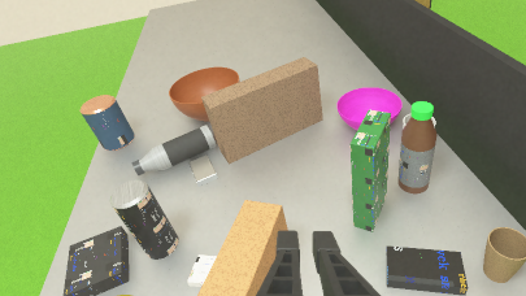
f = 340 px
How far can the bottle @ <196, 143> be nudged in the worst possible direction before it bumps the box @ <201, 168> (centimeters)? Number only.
1.3
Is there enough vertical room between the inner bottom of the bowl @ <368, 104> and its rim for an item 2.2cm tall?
Yes.
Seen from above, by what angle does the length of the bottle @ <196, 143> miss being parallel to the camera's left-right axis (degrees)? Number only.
27
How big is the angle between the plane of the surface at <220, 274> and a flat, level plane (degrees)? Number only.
0
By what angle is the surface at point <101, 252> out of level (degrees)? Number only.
0
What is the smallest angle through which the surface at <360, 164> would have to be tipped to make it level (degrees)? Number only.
90
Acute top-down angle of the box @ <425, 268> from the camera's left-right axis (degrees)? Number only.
15
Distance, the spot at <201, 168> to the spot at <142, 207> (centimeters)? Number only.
21.1
